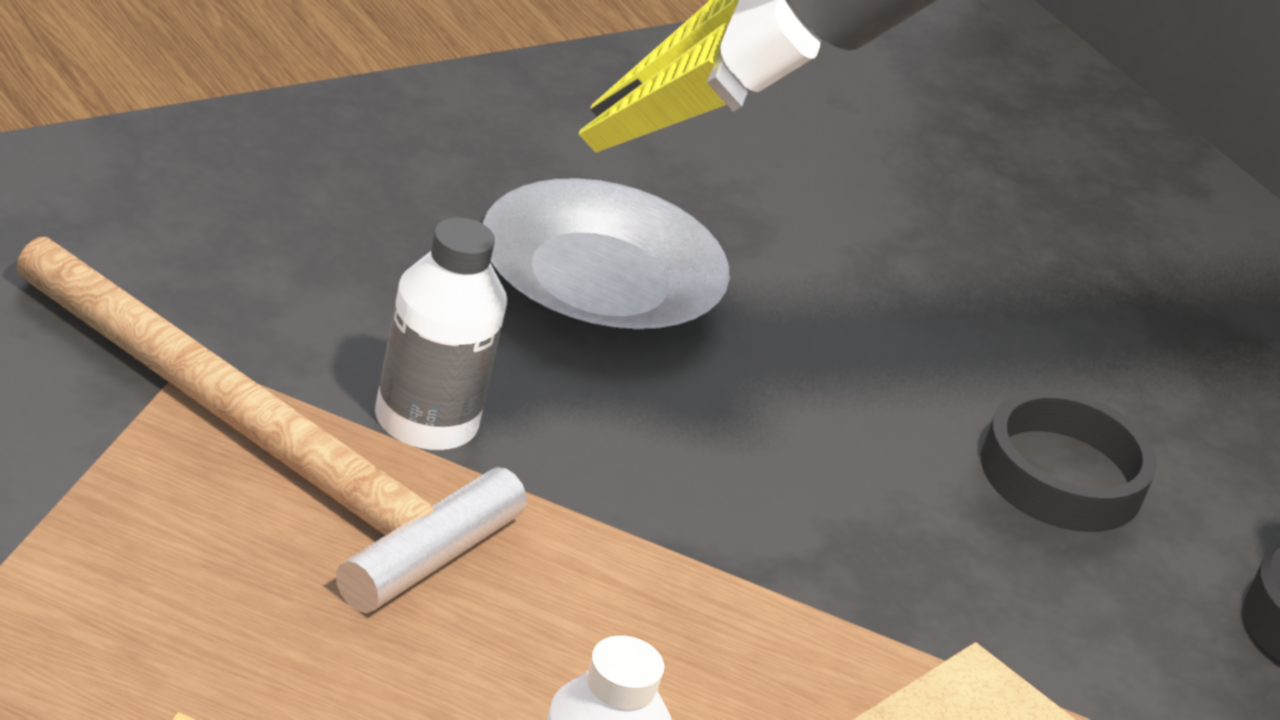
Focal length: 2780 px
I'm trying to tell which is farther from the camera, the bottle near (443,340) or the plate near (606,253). The plate.
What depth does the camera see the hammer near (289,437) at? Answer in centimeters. 136 centimeters.
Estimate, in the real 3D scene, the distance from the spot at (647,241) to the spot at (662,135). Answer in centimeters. 13 centimeters.
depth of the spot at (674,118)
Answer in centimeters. 124 centimeters.
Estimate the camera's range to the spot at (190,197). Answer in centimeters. 155 centimeters.
